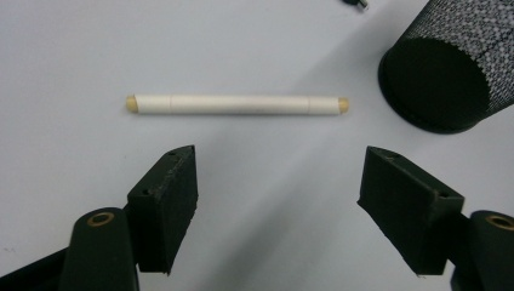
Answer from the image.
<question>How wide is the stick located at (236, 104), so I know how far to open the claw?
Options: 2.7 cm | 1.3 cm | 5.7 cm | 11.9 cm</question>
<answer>1.3 cm</answer>
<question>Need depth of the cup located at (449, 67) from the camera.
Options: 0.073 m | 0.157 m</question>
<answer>0.157 m</answer>
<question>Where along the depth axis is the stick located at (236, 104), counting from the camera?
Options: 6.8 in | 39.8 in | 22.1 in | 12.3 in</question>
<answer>6.8 in</answer>
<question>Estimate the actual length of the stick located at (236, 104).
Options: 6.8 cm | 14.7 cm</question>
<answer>14.7 cm</answer>
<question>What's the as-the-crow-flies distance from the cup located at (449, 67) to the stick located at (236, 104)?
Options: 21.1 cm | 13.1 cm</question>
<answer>13.1 cm</answer>
